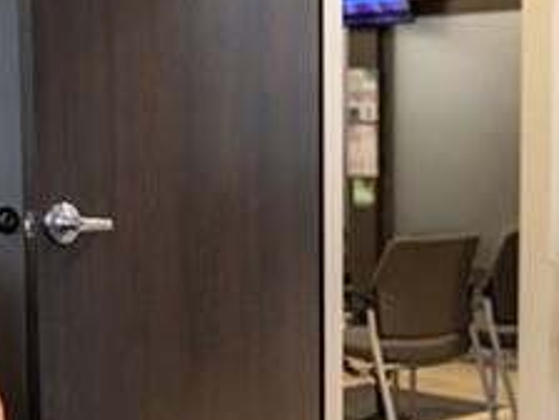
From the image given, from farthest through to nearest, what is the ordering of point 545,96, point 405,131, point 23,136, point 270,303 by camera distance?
point 405,131, point 545,96, point 270,303, point 23,136

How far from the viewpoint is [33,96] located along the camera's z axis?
287cm

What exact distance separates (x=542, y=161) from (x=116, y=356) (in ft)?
6.58

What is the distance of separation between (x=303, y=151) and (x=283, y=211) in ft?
0.55

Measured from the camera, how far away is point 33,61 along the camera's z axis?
9.43 feet

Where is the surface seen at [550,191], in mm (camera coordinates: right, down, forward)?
(905, -62, 4542)

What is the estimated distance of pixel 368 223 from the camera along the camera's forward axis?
313 inches

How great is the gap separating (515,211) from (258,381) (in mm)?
4147

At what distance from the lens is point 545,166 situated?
4.55 metres

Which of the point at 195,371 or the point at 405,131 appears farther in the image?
the point at 405,131

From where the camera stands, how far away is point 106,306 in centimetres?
304

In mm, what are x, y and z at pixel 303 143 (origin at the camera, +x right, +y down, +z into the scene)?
(61, -167, 3497)

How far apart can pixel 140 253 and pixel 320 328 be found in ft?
2.12

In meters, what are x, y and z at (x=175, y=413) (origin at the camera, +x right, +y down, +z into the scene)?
(-0.24, 0.48, 3.20)

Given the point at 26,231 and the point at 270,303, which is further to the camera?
the point at 270,303

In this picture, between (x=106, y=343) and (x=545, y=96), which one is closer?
(x=106, y=343)

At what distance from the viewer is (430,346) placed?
4.91 metres

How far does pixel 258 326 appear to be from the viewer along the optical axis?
3.39 m

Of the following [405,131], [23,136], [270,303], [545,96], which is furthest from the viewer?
[405,131]

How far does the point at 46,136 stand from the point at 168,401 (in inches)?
27.5

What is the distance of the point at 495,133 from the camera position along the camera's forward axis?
7.38 meters

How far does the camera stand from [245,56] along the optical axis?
11.0ft

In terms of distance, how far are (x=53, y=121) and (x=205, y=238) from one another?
1.70 ft
